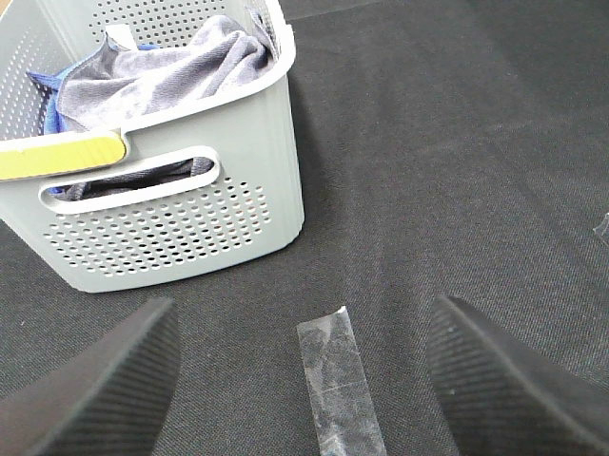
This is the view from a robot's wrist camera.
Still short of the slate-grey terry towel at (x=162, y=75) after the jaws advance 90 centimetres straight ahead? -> no
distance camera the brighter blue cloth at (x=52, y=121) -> 46.4 centimetres
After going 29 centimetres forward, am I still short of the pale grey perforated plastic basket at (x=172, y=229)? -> no
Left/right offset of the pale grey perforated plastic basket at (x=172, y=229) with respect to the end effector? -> 9.7 centimetres left
